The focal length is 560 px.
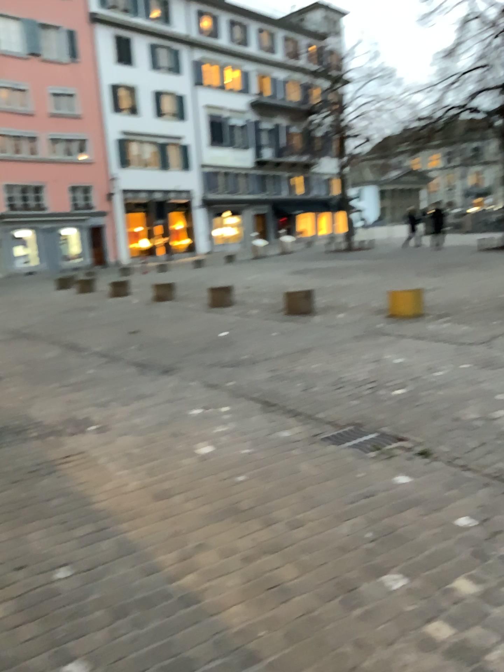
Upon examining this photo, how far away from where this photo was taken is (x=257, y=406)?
472 cm

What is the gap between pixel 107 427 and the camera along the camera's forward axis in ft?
14.1

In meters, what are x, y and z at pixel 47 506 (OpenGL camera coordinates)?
(-1.11, -0.97, -3.07)

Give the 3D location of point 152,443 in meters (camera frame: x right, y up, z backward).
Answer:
(-0.69, -0.81, -3.95)

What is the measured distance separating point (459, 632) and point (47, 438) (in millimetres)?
3125

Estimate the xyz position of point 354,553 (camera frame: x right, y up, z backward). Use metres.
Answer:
(0.45, -0.98, -2.45)

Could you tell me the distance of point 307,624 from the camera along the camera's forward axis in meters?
2.01

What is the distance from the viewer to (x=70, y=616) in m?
2.13

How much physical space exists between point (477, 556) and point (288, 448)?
157 centimetres

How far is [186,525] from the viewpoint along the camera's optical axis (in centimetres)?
280

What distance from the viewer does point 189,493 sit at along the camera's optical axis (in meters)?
3.15

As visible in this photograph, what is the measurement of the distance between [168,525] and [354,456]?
133 centimetres

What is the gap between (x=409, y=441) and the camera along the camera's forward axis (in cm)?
377

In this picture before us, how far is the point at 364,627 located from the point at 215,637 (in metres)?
0.53

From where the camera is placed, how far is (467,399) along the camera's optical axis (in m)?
4.48

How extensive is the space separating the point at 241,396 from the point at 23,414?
1.83m

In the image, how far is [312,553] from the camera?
8.11 ft
